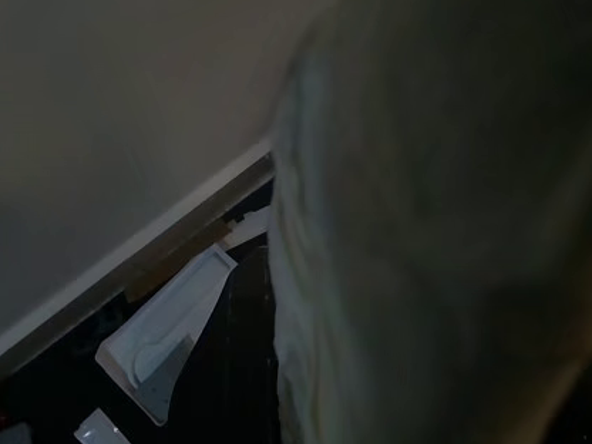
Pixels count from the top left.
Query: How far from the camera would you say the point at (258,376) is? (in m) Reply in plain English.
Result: The z-distance from the camera to the point at (258,376) is 0.070 metres.
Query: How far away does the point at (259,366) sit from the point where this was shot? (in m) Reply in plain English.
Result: The estimated depth of the point at (259,366) from the camera is 0.071 metres.
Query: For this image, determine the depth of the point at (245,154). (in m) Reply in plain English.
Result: Judging by eye, the point at (245,154) is 0.592 metres from the camera.
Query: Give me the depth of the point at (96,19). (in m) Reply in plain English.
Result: Judging by eye, the point at (96,19) is 0.277 metres from the camera.
